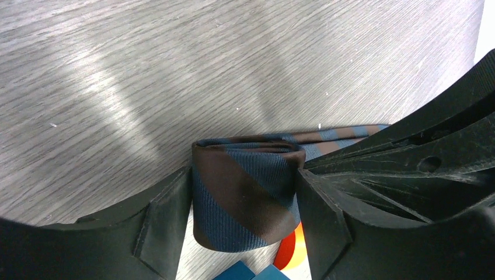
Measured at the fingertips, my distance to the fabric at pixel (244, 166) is 1.1 in.
